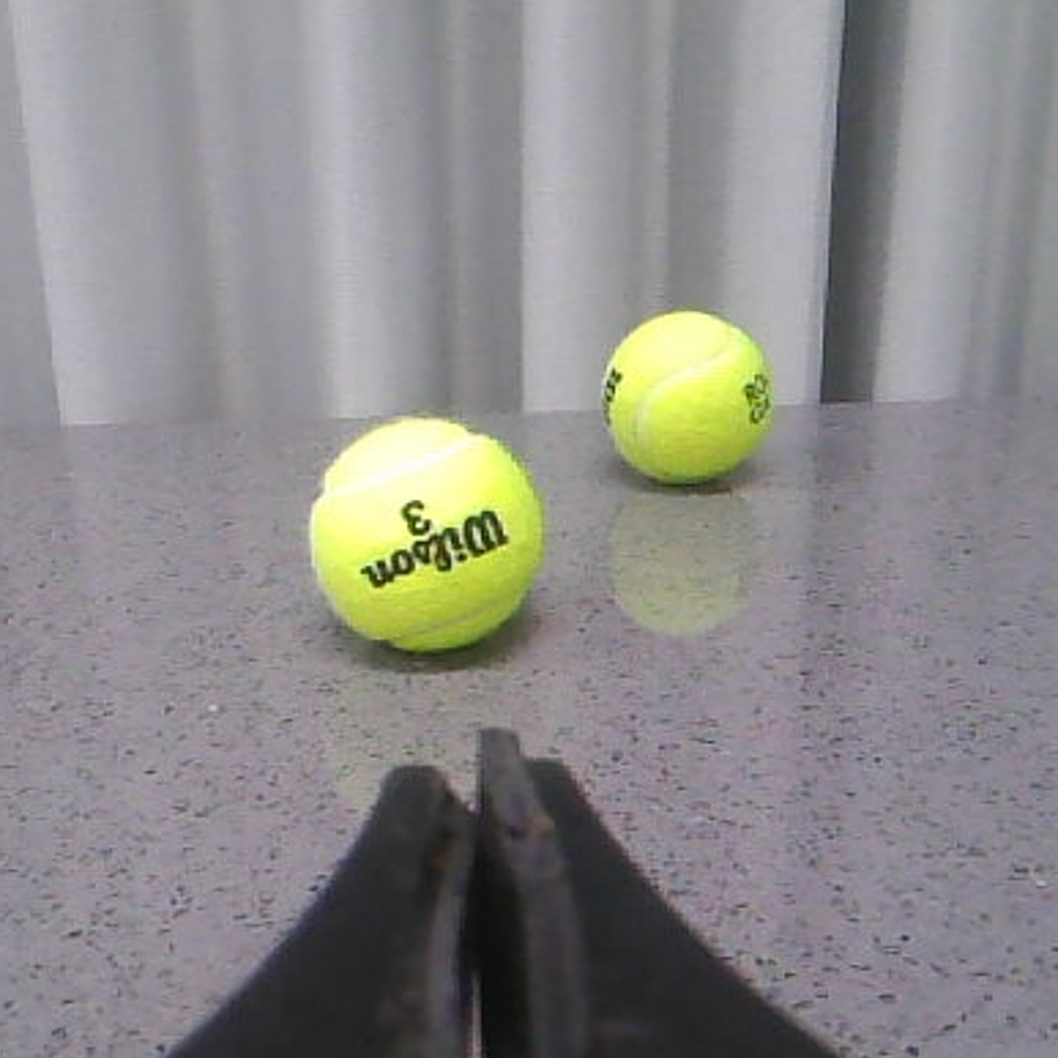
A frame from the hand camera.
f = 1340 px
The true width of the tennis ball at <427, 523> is 0.066 meters.
